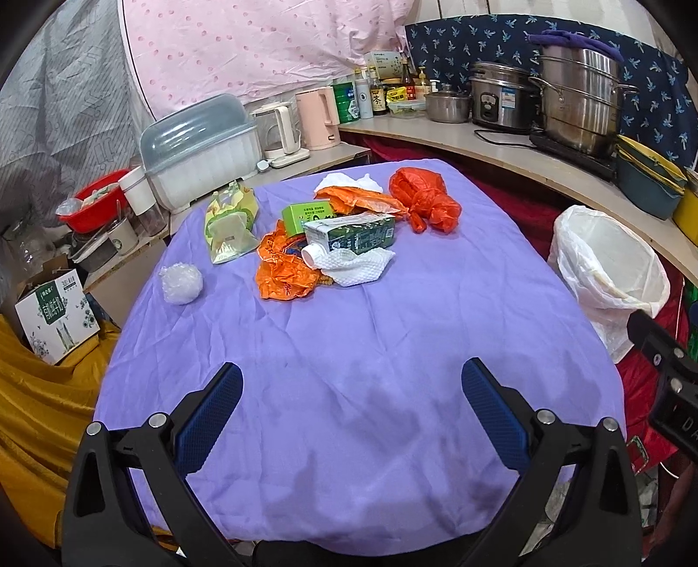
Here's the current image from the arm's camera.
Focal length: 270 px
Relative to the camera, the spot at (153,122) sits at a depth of 63.3 centimetres.
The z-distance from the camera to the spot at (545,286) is 28.6 centimetres.
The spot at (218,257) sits 39.2 centimetres from the camera.
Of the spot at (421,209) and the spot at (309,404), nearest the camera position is the spot at (309,404).
